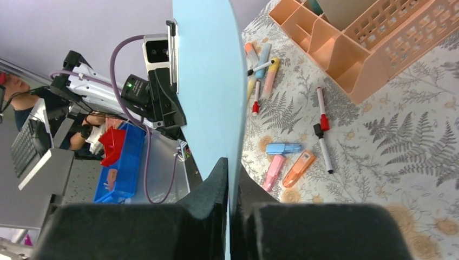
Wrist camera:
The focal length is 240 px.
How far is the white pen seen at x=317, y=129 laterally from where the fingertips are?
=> 17.1 centimeters right.
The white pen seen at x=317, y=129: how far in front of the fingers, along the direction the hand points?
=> 21.9 centimeters.
